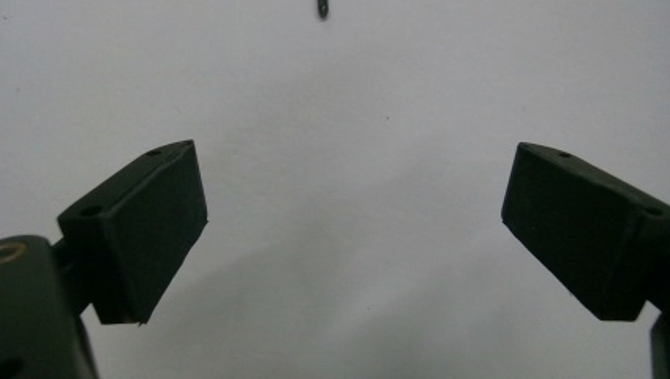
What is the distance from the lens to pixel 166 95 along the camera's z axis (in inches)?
6.48

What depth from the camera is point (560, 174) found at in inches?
3.01

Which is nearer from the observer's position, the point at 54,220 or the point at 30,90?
the point at 54,220

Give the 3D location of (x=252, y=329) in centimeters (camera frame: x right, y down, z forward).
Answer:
(-3.1, 5.2, 12.7)

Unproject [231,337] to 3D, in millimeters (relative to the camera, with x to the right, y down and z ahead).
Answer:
(-38, 54, 125)

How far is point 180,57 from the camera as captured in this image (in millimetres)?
174

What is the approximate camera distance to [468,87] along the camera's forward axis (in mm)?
172

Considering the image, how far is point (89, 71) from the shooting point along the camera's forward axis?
0.553 ft

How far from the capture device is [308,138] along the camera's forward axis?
158 mm

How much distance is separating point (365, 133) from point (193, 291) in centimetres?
9.9

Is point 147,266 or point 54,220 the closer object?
point 147,266

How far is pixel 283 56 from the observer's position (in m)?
0.176

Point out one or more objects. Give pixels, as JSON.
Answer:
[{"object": "black stick", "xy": [321, 8]}]

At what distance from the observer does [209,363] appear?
12.1 cm

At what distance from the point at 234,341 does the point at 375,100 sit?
0.400 feet

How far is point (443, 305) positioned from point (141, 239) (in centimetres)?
10.9

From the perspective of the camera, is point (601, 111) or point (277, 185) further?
point (601, 111)

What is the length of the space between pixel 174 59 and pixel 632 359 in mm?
236
